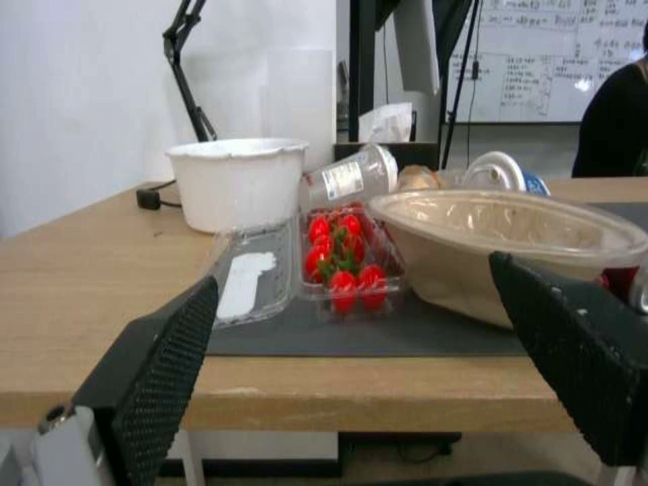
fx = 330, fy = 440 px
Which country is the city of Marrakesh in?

Marrakesh is in Morocco.

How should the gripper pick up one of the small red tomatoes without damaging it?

Close the fingers slowly and with only light pressure, since tomatoes bruise and split easily.

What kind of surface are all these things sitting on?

They are on a light wooden table, partly covered by a dark grey mat.

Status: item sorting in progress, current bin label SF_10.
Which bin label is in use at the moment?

Bin label SF_10.

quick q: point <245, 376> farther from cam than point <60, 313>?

no

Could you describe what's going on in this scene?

A gripper with two black fingers faces a wooden table holding a clear plastic box of red tomatoes, a white tub, a large beige bowl and a tipped-over clear plastic cup. Behind the table there is a whiteboard covered in writing, and part of a person in dark clothing is visible at the right edge.

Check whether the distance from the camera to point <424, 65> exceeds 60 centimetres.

yes

